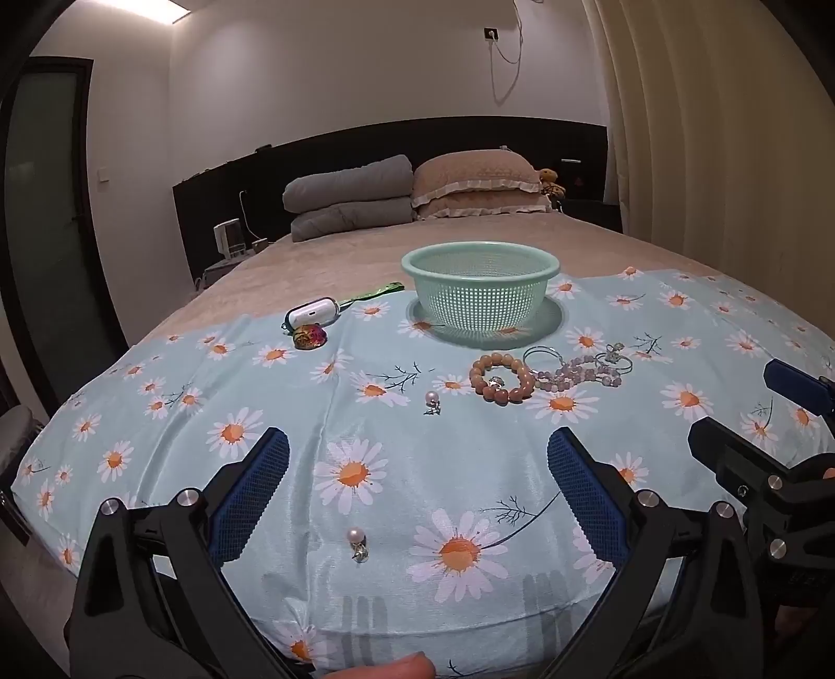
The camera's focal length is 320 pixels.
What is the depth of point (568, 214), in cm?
161.0
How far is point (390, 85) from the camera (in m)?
1.517
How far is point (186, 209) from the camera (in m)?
1.739
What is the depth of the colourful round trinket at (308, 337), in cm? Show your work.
Real size ~ 4.7 cm
Edge pixels: (292, 339), (327, 335)
Apparent size = sqrt((327 - 292)**2 + (339 - 335)**2) = 35 px
Depth = focal length * real size / apparent size = 320 * 4.7 / 35 = 43.0 cm
